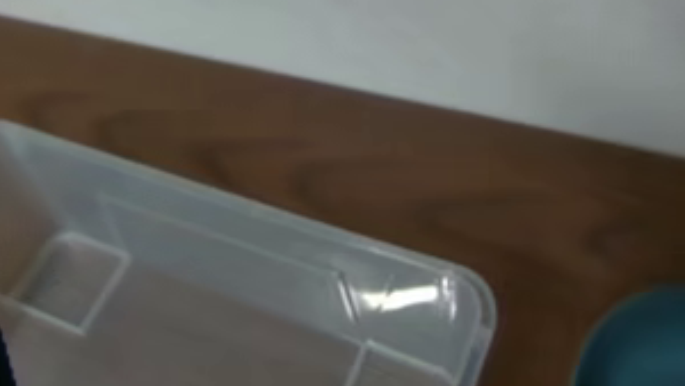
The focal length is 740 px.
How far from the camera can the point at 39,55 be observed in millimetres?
785

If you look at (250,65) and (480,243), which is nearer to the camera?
(480,243)

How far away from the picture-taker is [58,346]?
1.918 ft

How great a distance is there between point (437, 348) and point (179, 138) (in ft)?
1.057

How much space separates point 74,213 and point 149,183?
0.425 feet

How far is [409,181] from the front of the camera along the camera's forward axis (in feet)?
2.064

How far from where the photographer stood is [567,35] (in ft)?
1.720

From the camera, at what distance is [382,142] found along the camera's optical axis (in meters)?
0.655

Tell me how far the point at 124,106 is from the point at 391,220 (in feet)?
0.980

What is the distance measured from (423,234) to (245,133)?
19.7 centimetres

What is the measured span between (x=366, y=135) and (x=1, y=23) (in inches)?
18.07

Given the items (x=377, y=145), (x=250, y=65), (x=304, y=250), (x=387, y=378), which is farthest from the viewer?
(x=250, y=65)

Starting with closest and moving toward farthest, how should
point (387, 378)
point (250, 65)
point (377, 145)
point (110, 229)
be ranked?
point (387, 378)
point (110, 229)
point (377, 145)
point (250, 65)

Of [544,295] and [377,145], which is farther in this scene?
[377,145]

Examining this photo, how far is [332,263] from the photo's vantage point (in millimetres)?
475

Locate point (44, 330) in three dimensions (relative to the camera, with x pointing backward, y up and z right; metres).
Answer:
(-0.594, -0.105, -0.232)

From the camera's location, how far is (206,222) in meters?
0.505

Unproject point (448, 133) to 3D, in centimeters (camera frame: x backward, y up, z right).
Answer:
(-65.1, 5.3, 9.4)

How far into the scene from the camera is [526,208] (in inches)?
23.52

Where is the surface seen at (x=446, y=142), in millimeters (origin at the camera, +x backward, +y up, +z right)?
(-645, 45, 91)

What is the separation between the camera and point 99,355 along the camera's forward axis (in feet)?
1.889

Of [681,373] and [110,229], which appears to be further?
[110,229]

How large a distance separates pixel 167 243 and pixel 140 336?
0.078 metres
